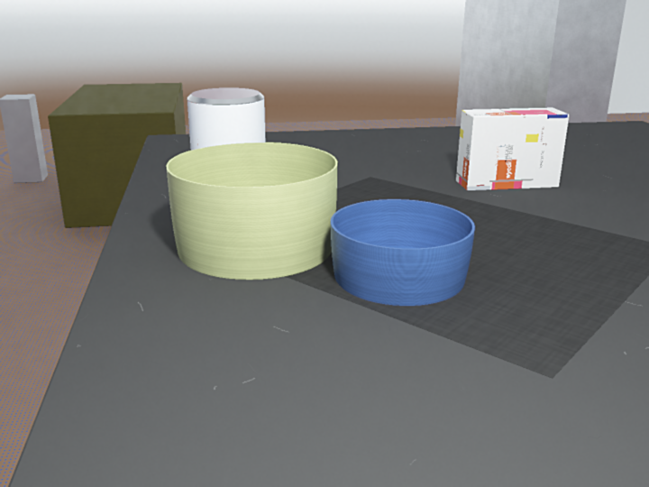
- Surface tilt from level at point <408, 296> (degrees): 82
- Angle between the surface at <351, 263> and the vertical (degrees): 4
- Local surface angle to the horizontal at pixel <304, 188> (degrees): 90
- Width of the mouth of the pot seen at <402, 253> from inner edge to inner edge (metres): 0.104
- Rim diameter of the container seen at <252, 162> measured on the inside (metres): 0.136
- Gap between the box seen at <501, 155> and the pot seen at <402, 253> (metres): 0.186
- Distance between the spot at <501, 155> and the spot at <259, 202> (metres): 0.335
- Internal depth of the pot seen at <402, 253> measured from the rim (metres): 0.040
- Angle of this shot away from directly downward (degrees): 68
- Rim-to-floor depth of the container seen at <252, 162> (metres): 0.071
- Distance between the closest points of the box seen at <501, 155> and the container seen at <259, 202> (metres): 0.199
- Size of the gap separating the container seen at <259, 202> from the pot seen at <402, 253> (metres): 0.008
